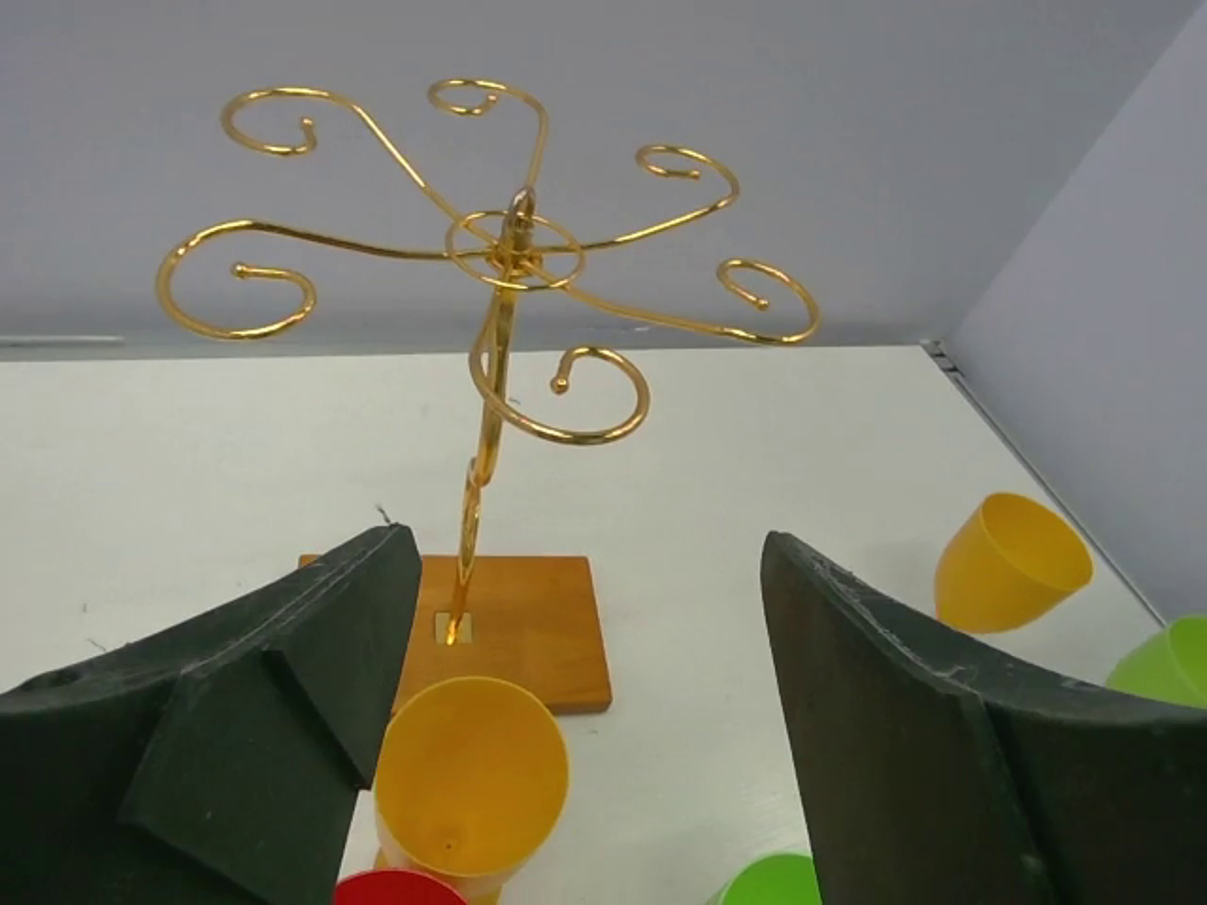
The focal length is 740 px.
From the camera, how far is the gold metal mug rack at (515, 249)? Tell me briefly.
From the lens, the gold metal mug rack at (515, 249) is about 29.7 cm away.
